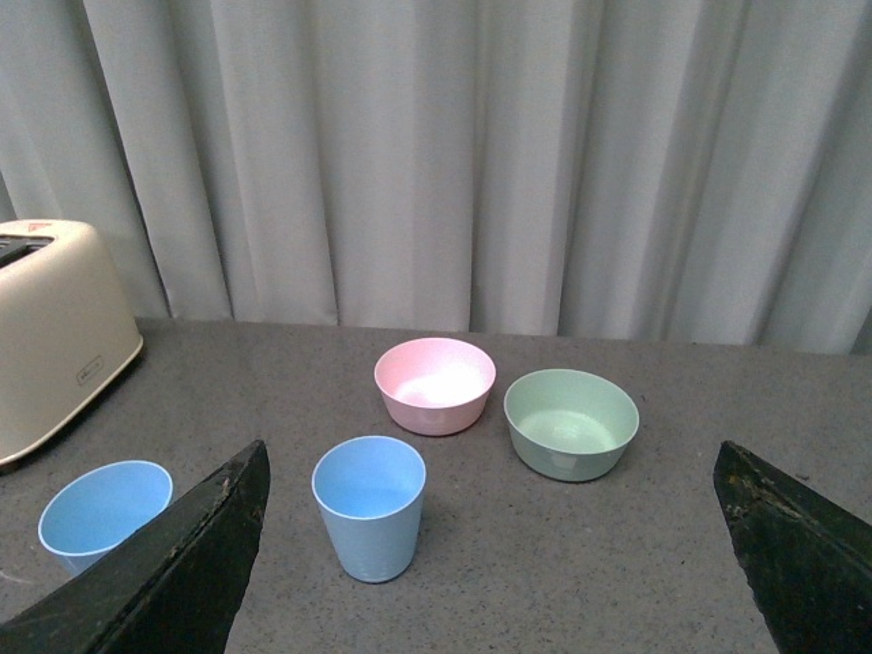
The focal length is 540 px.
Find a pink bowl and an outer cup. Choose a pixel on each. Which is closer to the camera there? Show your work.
Pink bowl: at (433, 382), depth ~ 58.5 cm
Outer cup: at (368, 483), depth ~ 41.0 cm
Depths: 41.0 < 58.5
Answer: outer cup
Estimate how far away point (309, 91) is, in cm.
56.5
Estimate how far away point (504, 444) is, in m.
0.51
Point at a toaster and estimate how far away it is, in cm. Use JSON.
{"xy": [71, 334], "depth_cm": 51.9}
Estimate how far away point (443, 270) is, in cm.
64.9
